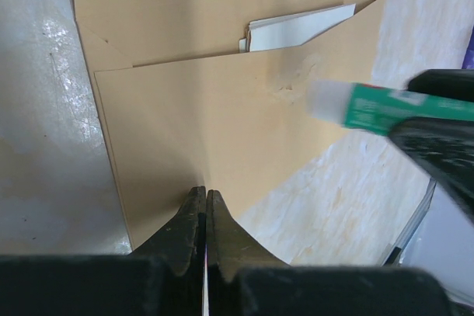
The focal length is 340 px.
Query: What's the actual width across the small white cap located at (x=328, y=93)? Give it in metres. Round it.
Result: 0.02 m or so.
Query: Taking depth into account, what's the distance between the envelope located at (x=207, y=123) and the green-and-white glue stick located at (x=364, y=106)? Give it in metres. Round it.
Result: Roughly 0.06 m in a straight line.
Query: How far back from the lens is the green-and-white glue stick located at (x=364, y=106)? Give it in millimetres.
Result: 133 mm from the camera.
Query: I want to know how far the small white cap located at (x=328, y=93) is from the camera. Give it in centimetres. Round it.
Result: Roughly 14 cm.
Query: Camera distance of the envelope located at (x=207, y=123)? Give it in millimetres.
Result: 144 mm, roughly.
